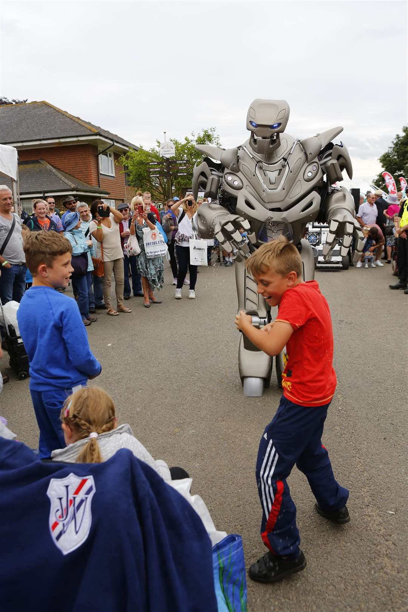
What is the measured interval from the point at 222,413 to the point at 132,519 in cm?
281

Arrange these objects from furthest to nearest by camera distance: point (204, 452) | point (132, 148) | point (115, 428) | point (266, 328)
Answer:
point (132, 148), point (204, 452), point (266, 328), point (115, 428)

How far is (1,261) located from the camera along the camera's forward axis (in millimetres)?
5512

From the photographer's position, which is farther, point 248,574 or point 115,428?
point 248,574

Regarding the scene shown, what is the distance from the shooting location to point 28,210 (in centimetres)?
2019

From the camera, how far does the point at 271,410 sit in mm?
3953

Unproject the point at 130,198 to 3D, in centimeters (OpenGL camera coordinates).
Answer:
(-427, 626, -2675)

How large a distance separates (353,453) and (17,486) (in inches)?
102

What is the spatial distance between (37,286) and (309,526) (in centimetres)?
198

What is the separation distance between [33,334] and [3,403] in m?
2.26

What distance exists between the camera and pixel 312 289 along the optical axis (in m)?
2.13

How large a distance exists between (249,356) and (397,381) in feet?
5.18

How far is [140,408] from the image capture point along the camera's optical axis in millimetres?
4102

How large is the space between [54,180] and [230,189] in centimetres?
1714

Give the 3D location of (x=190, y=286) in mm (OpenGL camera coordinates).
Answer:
(-262, 369, -8742)

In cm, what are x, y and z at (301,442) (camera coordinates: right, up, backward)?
(45, -63, -213)

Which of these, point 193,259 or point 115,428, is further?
point 193,259

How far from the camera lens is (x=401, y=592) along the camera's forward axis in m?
2.08

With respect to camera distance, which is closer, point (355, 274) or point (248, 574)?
point (248, 574)

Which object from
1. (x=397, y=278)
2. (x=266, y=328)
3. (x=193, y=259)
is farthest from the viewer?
(x=397, y=278)

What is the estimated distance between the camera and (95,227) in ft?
23.9

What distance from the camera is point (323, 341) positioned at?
211cm

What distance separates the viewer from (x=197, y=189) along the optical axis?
4445mm
